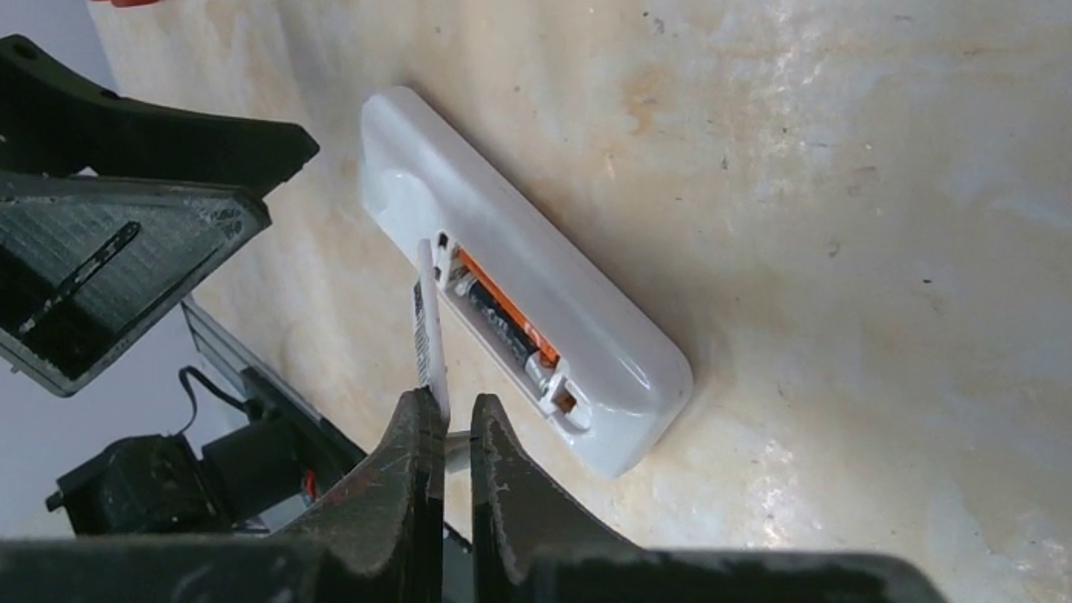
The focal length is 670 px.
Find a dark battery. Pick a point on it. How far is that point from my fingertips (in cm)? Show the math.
Where the fingertips would meet: pixel (459, 407), depth ≈ 14.9 cm
Dark battery: pixel (483, 302), depth ≈ 19.2 cm
Ahead = object depth − fingertip depth = 19.2 − 14.9 = 4.3 cm
Right of the fingertips ≈ 0.6 cm
Down from the fingertips ≈ -2.4 cm
Total distance = √(ahead² + right² + down²) = √(4.3² + 0.6² + (-2.4)²) = 5.0 cm
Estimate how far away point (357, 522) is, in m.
0.078
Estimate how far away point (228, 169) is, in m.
0.248
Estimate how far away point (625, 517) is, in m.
0.206
